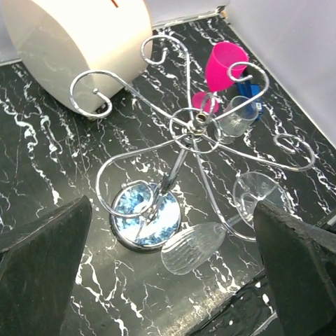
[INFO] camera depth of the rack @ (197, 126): 0.271 m
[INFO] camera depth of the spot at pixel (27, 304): 0.088 m
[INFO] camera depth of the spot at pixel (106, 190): 0.568 m
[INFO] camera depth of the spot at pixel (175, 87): 0.736 m
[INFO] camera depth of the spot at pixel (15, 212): 0.510 m
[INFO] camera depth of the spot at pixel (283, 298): 0.107 m
